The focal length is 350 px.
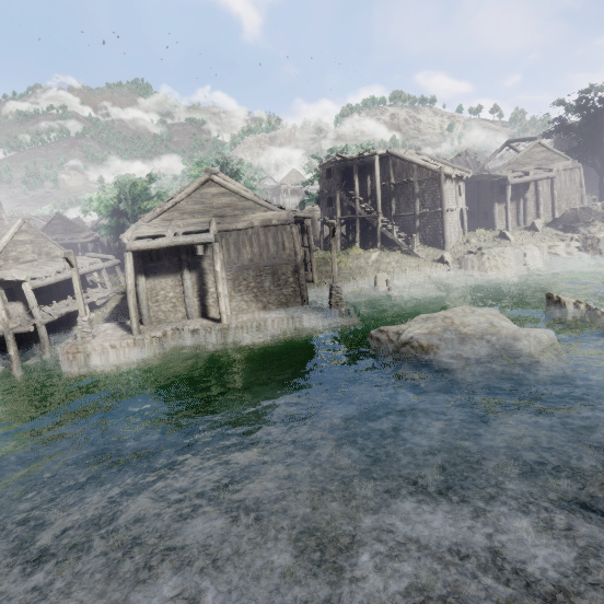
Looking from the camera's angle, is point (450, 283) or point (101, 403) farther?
point (450, 283)

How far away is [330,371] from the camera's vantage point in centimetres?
1488

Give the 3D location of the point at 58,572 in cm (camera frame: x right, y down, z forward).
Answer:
(-451, 499, 659)

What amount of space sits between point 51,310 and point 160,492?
19369mm

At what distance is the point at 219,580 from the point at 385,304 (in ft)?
60.2

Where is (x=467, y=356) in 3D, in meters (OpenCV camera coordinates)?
(5.83, 1.88, 12.65)

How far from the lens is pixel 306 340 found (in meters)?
18.7

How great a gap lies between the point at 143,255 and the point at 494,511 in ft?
64.3

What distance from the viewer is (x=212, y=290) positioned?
69.6ft

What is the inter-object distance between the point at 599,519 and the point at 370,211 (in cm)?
3101

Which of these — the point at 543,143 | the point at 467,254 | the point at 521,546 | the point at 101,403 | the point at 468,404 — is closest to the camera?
the point at 521,546

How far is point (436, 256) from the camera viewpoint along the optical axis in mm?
29816

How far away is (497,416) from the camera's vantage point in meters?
10.4

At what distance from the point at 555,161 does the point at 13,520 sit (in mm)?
45966

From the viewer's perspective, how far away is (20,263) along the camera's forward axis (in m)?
22.9

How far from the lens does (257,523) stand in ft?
24.1

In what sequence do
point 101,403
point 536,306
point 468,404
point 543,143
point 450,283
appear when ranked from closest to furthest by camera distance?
1. point 468,404
2. point 101,403
3. point 536,306
4. point 450,283
5. point 543,143

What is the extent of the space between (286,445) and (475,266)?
74.1 ft

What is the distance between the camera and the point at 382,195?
110 feet

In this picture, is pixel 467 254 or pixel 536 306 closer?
pixel 536 306

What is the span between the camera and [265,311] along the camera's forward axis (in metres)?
21.7

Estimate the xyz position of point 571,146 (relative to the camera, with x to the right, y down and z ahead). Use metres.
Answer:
(38.08, -22.16, 49.65)

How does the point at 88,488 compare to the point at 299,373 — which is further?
the point at 299,373
